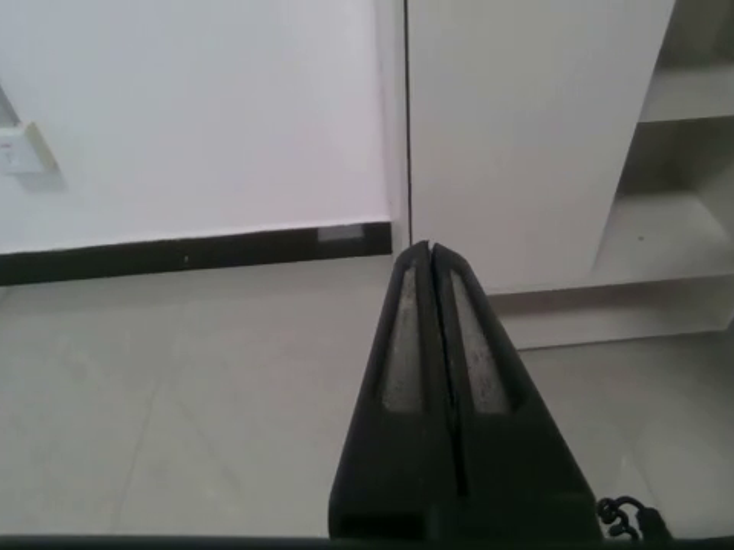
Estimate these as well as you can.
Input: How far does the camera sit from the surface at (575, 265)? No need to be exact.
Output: The surface at (575, 265) sits about 567 mm away.
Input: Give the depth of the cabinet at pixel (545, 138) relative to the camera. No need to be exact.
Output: That's 460 mm.
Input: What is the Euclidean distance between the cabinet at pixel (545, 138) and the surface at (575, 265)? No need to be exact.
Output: ~176 mm
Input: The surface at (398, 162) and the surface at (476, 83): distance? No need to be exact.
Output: It comes to 98 mm.
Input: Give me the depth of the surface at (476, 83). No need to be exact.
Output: It's roughly 423 mm from the lens.
